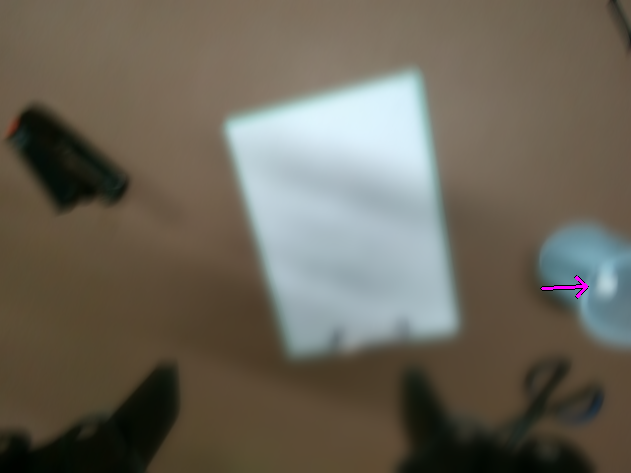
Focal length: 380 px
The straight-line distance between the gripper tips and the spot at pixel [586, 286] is 12 in.
